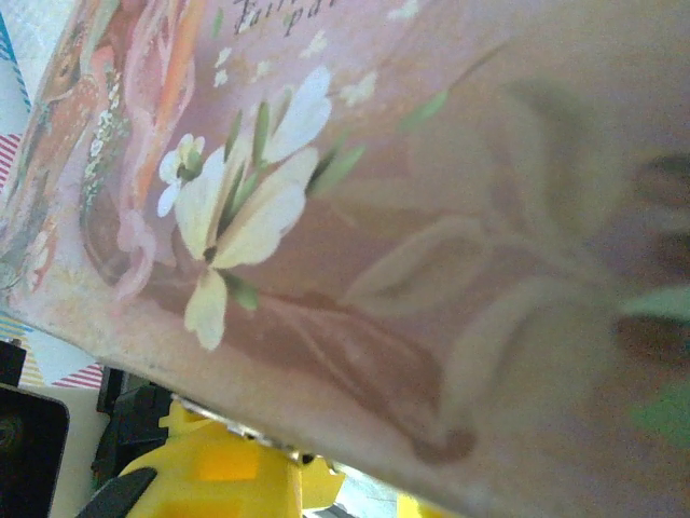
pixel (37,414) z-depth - 11.9cm
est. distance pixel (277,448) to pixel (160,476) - 1.8cm
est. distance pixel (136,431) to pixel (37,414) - 3.2cm
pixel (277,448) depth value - 7.1cm
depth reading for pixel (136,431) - 14.2cm
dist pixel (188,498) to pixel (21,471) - 8.9cm
